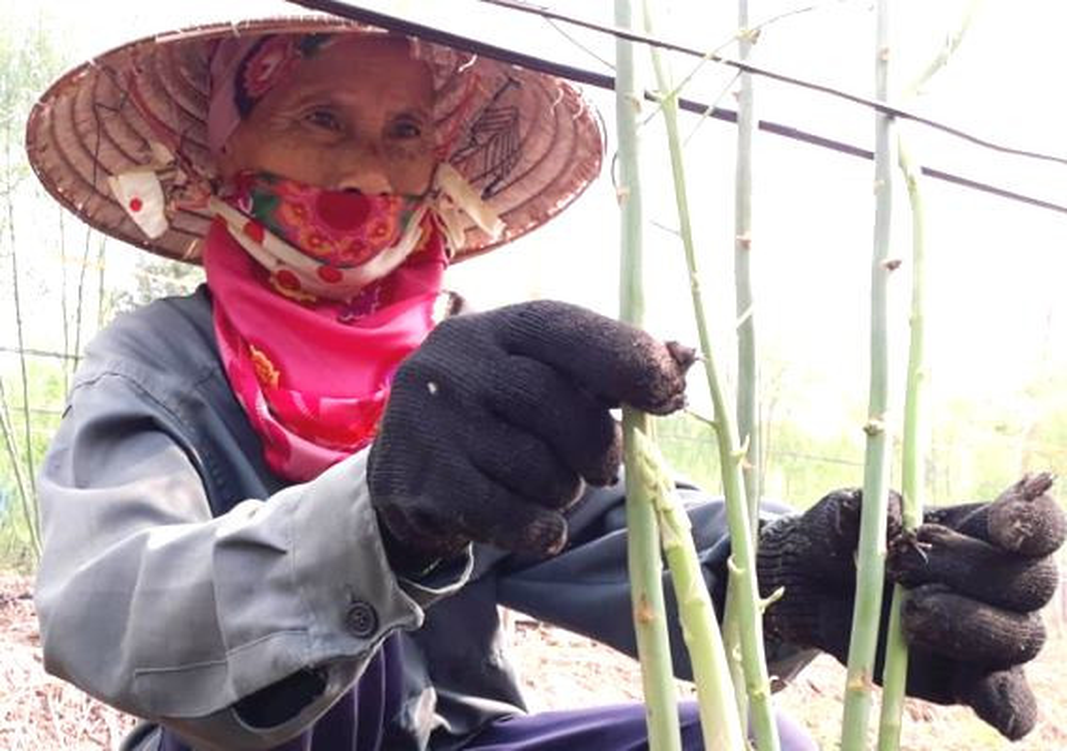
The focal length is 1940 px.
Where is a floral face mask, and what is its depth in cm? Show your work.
Pixel: (320, 233)
Edges: (216, 213), (414, 246)
Apparent span = √((414 − 216)² + (246 − 213)²) = 201 px
Actual span ≈ 13.0 cm
Depth = focal length × actual span ÷ apparent span = 1940 × 13.0 ÷ 201 = 125.5 cm
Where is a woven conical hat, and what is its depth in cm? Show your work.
Pixel: (168, 113)
Edges: (27, 130), (602, 136)
Apparent span = √((602 − 27)² + (136 − 130)²) = 575 px
Actual span ≈ 41.4 cm
Depth = focal length × actual span ÷ apparent span = 1940 × 41.4 ÷ 575 = 139.7 cm
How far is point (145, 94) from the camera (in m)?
1.371
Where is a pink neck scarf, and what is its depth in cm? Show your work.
Pixel: (314, 344)
Edges: (307, 479), (320, 263)
Apparent span = √((320 − 307)² + (479 − 263)²) = 216 px
Actual span ≈ 14.0 cm
Depth = focal length × actual span ÷ apparent span = 1940 × 14.0 ÷ 216 = 125.7 cm
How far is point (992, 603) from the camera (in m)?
1.005
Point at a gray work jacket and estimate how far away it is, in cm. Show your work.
Pixel: (278, 564)
Edges: (42, 496), (786, 671)
Apparent span = √((786 − 42)² + (671 − 496)²) = 764 px
Actual span ≈ 41.9 cm
Depth = focal length × actual span ÷ apparent span = 1940 × 41.9 ÷ 764 = 106.4 cm
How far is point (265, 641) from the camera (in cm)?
99.5
